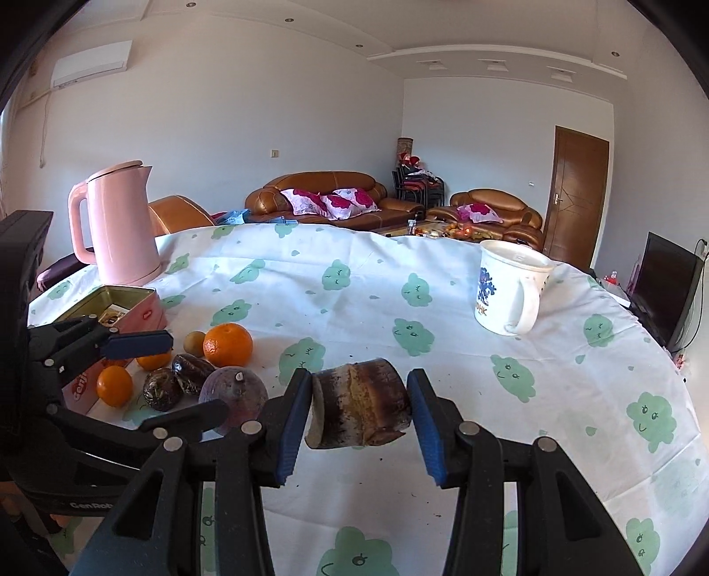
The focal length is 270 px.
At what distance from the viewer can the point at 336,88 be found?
273.5 centimetres

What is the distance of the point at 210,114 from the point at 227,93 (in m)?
0.297

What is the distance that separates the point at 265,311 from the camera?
12.62 inches

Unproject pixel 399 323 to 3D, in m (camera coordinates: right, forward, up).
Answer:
(0.047, 0.308, -0.021)

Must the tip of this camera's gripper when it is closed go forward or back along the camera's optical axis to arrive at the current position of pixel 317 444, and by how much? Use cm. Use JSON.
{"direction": "back", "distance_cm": 2.5}

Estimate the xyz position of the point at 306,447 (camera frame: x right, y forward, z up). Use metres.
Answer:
(-0.035, 0.165, -0.096)

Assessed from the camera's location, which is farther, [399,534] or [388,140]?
[388,140]

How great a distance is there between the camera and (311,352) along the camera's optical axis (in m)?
0.258

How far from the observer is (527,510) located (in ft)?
0.151

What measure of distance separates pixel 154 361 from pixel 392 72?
5011 millimetres

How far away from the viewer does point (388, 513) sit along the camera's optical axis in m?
0.125

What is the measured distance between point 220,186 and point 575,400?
2.875m

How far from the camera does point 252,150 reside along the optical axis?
2348 millimetres

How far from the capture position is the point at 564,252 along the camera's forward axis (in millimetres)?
3075

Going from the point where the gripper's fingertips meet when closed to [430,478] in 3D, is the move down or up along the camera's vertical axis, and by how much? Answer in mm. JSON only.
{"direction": "down", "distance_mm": 75}

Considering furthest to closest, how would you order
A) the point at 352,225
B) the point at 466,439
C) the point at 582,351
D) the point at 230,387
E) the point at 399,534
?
the point at 352,225, the point at 582,351, the point at 230,387, the point at 399,534, the point at 466,439

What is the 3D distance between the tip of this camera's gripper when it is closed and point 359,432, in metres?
0.033

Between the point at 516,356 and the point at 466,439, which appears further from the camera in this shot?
the point at 516,356

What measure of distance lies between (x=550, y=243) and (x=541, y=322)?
3964mm

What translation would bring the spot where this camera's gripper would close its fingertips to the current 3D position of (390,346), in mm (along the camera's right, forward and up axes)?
(31, 140, -4)

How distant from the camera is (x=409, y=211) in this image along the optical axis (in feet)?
10.510

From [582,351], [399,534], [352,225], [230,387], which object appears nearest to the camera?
[399,534]

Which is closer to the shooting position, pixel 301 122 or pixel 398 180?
pixel 301 122

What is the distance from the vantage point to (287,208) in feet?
7.858

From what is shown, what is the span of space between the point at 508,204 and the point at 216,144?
3475 millimetres

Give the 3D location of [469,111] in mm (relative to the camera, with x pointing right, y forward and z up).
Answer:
(1709, 3146, 2975)

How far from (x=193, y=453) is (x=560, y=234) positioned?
4.338 m
